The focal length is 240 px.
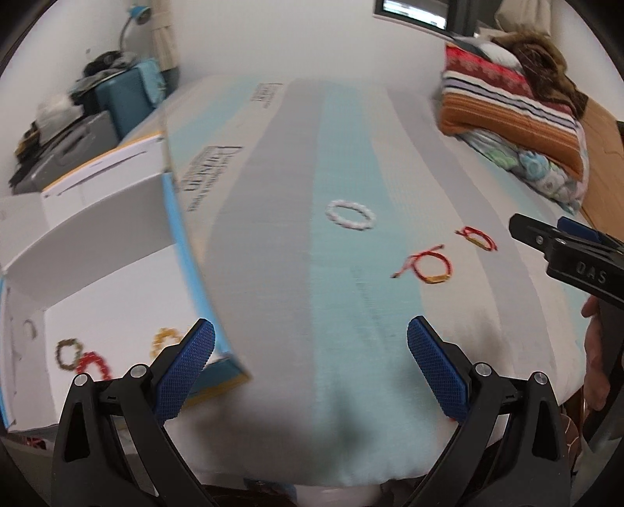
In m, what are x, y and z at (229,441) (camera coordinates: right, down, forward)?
(-0.084, 0.190, 0.182)

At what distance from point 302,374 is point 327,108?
2.708 ft

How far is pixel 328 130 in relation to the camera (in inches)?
24.28

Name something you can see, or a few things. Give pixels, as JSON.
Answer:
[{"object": "brown bracelet", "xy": [67, 353]}, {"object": "open white box", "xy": [101, 281]}, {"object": "red bead bracelet", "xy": [92, 364]}, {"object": "yellow bracelet", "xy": [163, 336]}]

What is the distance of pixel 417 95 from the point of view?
91.7cm

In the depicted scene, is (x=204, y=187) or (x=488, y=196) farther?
(x=488, y=196)

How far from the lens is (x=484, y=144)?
2.207 feet

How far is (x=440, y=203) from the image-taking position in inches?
17.19

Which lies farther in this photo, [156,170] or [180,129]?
[180,129]

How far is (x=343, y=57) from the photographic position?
840mm

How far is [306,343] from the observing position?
0.256 m

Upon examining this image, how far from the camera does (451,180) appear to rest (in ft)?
1.694

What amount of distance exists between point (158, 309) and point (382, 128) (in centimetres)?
76.1

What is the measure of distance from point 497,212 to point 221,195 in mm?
624

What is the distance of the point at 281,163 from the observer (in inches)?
18.82

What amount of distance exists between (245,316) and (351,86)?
3.566ft

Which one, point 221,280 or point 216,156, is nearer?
point 221,280

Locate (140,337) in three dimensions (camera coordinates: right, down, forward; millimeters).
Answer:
(-210, 100, 229)
